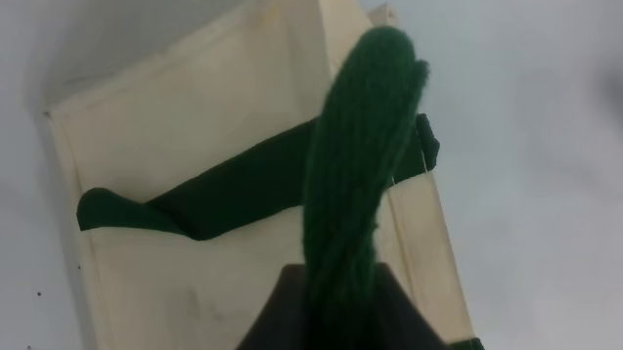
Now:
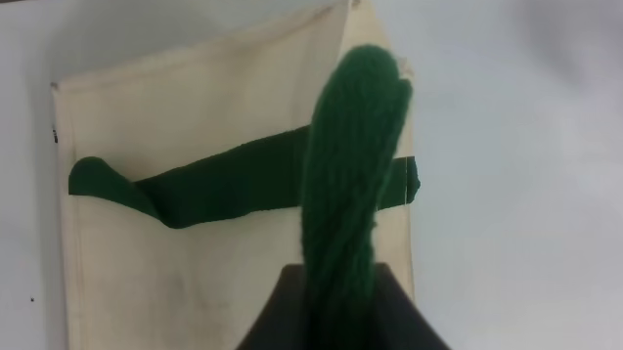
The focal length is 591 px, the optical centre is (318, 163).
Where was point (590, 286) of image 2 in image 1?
[611, 285]
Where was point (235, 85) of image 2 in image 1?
[247, 75]
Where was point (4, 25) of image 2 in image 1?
[10, 11]
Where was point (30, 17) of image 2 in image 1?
[37, 2]
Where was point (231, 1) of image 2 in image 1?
out of view
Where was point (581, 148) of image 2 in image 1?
[605, 142]
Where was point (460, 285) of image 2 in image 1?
[477, 283]
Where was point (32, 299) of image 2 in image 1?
[40, 293]
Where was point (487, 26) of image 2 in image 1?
[509, 14]
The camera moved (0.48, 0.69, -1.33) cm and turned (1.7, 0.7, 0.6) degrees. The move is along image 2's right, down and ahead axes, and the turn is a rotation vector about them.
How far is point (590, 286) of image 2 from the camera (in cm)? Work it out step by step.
In image 1: (611, 285)
Lens distortion: small
Without the rotation = (611, 285) rotated by (-1.7, -0.7, -0.6) degrees = (605, 300)
Shift in x = 605 - 590 = 15 px
Pixels from centre = 605 - 318 = 287 px
Depth = (focal length · move right - pixels from centre · move ahead) / shift = (591 · 0.48 - 287 · (-1.33)) / 15 = (283.68 - (-381.71)) / 15 = 665.39 / 15 = 44.4 cm
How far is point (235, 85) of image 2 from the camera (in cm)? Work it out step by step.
In image 1: (247, 75)
Lens distortion: small
Without the rotation = (247, 75) rotated by (-1.7, -0.7, -0.6) degrees = (239, 94)
Shift in y = 94 - 85 = 9 px, too small to triangulate
Depth ≈ 40.4 cm
